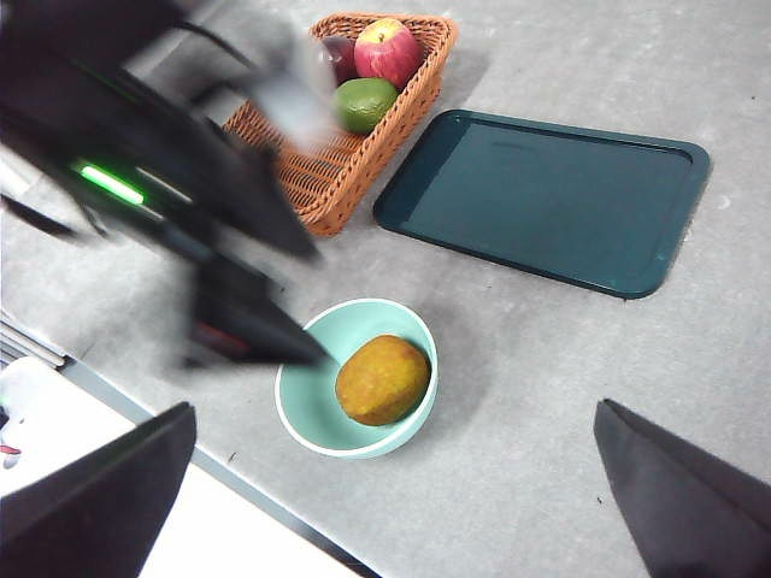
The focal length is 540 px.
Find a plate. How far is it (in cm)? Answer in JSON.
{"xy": [545, 200], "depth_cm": 48.1}
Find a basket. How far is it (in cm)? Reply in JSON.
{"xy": [342, 134], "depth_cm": 60.8}
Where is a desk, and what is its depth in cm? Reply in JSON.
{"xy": [578, 397], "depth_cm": 38.2}
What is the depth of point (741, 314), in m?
0.381
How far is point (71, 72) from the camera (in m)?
0.202
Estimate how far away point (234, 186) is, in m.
0.231
